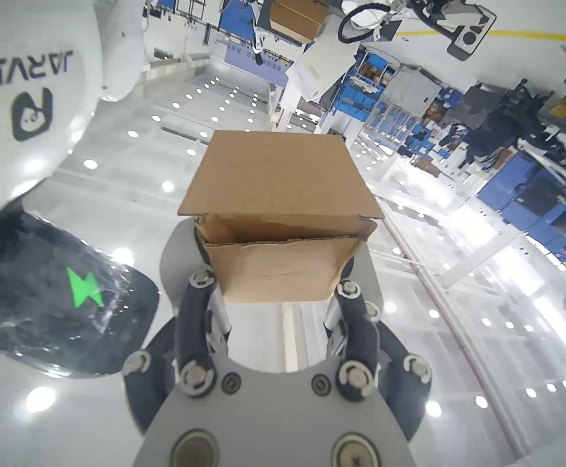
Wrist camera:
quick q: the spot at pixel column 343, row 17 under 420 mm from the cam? No.
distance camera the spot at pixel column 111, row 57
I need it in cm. The spot at pixel column 111, row 57 sits about 25.4 cm away.
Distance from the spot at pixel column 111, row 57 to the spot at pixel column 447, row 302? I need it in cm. It's about 913.2 cm.
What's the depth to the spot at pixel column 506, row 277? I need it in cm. 684.7 cm.
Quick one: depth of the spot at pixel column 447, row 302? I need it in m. It's 6.757 m away.
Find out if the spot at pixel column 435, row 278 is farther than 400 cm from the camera Yes.
